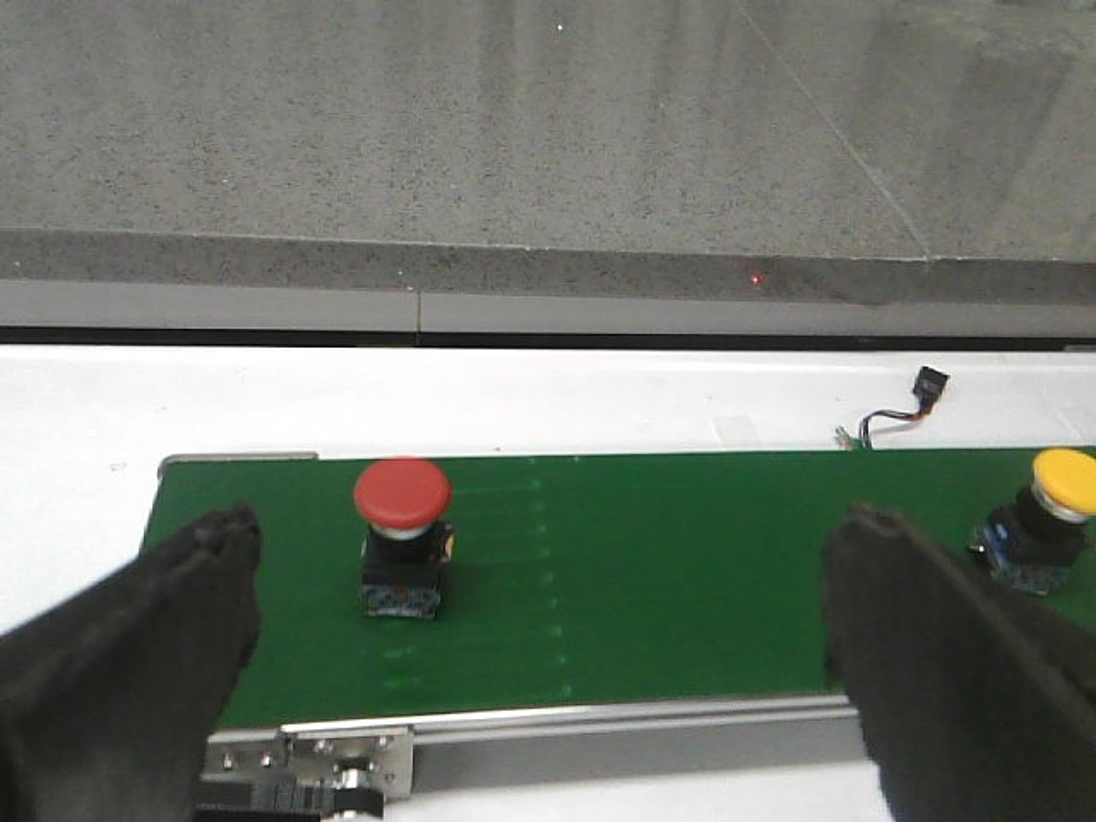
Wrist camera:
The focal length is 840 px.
If you numbered the yellow button near [1064, 470] and the red button near [401, 492] from left to right, which would get number 1: the yellow button near [1064, 470] or the red button near [401, 492]?

The red button.

To carry something from the yellow button near [1064, 470] over to the red button near [401, 492], which direction in the camera image does the arm travel, right or left?

Left.

